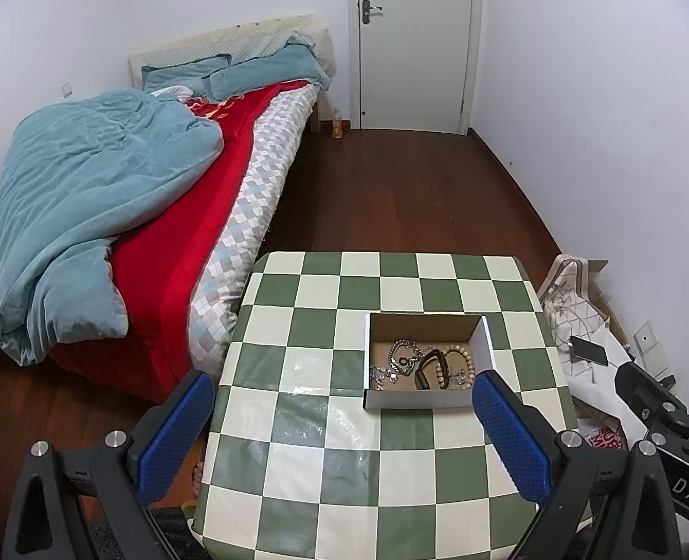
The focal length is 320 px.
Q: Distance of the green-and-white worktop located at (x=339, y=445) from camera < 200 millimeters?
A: No
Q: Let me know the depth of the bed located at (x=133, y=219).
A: 23.2 inches
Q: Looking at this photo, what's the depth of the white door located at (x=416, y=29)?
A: 63.2 inches
